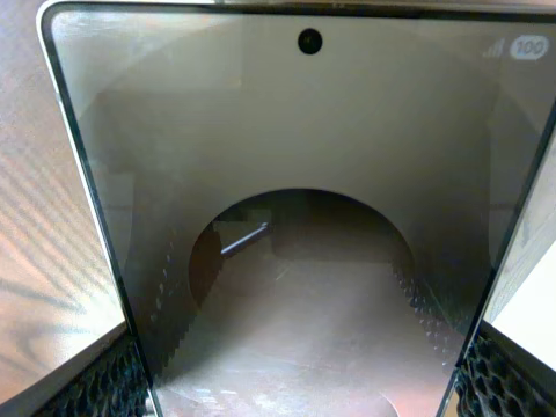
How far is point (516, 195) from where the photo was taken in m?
0.067

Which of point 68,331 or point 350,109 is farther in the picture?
point 68,331

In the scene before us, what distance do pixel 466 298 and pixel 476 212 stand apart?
0.068 feet

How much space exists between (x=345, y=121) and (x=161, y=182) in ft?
0.116

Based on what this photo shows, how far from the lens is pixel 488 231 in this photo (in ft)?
0.231

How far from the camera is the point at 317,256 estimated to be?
76mm

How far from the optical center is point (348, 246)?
0.075 meters

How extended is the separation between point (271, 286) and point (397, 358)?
0.036 m

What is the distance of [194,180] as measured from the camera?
70 millimetres

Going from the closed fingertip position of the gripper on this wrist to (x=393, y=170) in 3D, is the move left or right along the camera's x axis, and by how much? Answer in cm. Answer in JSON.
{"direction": "right", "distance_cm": 1.7}

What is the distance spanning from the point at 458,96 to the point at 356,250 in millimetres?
34

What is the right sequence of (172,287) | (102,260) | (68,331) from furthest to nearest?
1. (68,331)
2. (102,260)
3. (172,287)

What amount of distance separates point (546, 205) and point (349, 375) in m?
0.429

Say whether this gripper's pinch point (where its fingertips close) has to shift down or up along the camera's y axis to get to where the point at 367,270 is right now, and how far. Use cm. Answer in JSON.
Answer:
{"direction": "up", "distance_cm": 2.1}

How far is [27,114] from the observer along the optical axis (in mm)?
170

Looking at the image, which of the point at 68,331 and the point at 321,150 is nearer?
the point at 321,150

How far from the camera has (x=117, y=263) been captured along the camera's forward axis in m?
0.081

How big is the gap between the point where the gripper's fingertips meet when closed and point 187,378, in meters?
0.029

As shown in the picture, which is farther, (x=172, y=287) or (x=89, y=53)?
(x=172, y=287)

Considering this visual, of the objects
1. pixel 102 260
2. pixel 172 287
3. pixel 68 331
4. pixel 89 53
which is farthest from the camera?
pixel 68 331

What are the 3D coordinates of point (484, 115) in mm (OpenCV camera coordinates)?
(34, -15, 60)

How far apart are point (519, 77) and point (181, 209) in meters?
0.062

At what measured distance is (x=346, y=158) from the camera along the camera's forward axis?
0.216 feet

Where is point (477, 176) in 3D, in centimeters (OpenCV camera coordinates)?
(3.6, -0.6, 6.6)

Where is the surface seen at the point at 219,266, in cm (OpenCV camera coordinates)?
(-1.2, 1.2, 7.9)

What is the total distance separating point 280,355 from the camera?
0.090 m

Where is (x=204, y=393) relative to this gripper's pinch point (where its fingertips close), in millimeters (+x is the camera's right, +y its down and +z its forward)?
(-23, 15, 5)
